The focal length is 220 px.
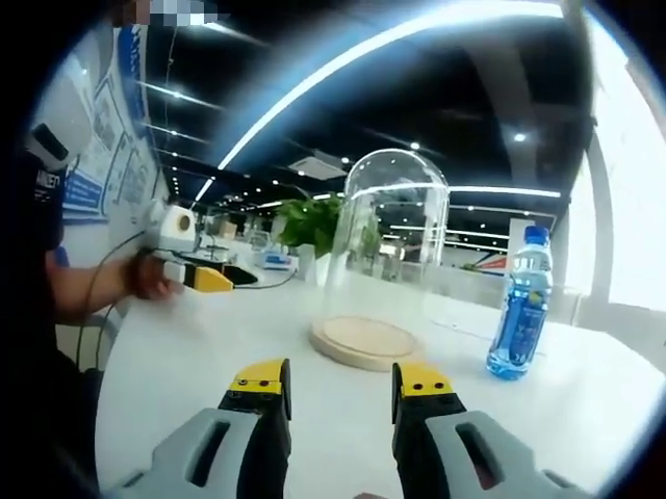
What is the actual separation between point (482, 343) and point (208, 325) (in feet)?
1.544

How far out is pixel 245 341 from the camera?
0.229 m

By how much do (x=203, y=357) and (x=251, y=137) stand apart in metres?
4.001

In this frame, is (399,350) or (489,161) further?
(489,161)

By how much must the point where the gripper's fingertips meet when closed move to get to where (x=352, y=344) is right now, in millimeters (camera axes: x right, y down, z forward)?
(2, 54, 127)

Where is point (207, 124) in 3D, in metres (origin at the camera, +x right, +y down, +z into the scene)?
(-2.411, -2.366, 2.899)

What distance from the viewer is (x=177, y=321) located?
0.701 feet

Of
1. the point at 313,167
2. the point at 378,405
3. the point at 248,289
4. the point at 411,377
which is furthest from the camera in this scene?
the point at 313,167

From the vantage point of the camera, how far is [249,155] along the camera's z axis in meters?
4.059

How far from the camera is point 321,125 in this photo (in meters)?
2.969

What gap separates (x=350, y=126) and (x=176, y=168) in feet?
14.965

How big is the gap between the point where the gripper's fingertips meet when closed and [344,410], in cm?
7.1

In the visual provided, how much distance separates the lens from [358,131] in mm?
2974

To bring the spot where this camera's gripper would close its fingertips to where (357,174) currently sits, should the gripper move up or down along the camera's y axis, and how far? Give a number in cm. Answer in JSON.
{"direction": "up", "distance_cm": 16.4}

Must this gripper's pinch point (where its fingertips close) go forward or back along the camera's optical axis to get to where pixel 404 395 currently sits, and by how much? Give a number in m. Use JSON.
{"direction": "back", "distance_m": 0.057}

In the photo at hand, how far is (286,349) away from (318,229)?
48.7 cm

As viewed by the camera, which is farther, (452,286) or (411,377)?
(452,286)

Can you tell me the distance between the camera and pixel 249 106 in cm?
252.0

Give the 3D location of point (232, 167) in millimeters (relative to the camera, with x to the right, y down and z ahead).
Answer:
(-2682, -2158, 4646)

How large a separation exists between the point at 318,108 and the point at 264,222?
114.88 inches

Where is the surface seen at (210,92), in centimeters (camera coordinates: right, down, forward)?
(-192.0, -240.3, 212.3)

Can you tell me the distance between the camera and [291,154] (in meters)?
3.916

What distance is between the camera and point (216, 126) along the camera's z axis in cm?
297.7

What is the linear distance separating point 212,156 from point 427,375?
544.1 centimetres

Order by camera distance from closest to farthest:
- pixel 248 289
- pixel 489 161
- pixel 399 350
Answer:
pixel 399 350, pixel 248 289, pixel 489 161

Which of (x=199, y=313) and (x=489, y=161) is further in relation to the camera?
(x=489, y=161)

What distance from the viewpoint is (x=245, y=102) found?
243.0cm
